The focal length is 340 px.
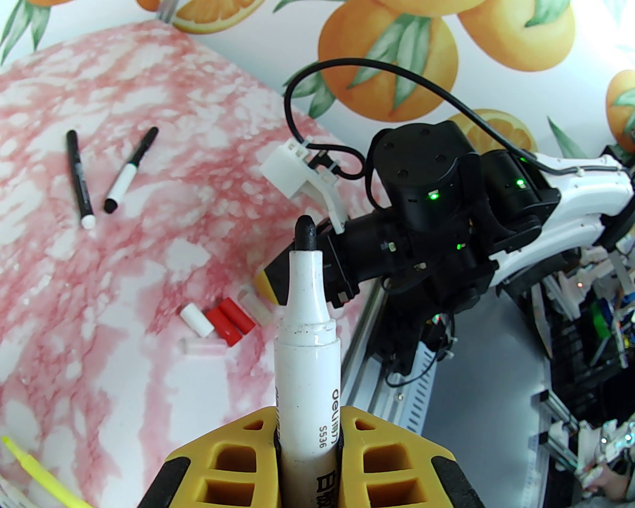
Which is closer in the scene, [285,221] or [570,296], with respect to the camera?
[285,221]

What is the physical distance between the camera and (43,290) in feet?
0.72

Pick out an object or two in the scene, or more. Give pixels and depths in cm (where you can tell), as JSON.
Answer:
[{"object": "pale see-through cap", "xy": [201, 347]}, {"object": "black-and-white pen", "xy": [129, 169], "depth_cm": 31.8}, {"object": "white marker", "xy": [308, 347], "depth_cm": 6.5}, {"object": "black pen", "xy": [79, 179], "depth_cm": 27.6}]

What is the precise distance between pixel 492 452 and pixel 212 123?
67.2 centimetres

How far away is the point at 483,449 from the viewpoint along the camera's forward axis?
388mm

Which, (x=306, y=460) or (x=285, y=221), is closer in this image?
(x=306, y=460)

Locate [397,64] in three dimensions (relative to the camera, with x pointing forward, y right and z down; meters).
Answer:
(0.527, 0.164, -0.352)

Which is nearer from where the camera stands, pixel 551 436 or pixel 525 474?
pixel 525 474

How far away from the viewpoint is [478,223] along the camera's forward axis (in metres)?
0.24

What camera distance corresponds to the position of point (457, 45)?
0.46m

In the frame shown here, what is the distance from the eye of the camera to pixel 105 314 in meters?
0.25

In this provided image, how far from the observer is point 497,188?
0.23 meters

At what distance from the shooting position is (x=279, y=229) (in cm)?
41.2

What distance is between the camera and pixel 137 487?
0.597ft

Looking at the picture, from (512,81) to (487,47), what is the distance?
7.6 centimetres

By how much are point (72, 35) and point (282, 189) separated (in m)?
0.57

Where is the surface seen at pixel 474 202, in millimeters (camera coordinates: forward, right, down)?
(229, 125, -40)

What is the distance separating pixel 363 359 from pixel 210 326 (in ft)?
0.60
